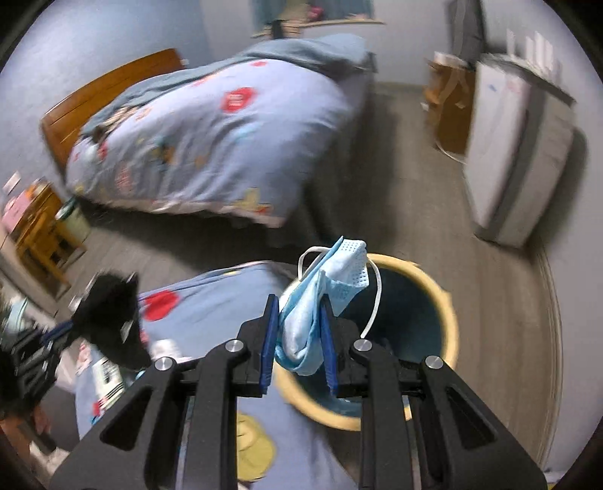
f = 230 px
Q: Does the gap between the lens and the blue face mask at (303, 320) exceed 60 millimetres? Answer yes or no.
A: Yes
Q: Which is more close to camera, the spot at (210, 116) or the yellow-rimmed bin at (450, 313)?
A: The nearer one is the yellow-rimmed bin at (450, 313).
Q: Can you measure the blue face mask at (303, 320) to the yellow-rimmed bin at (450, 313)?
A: Best guess: 267 millimetres.
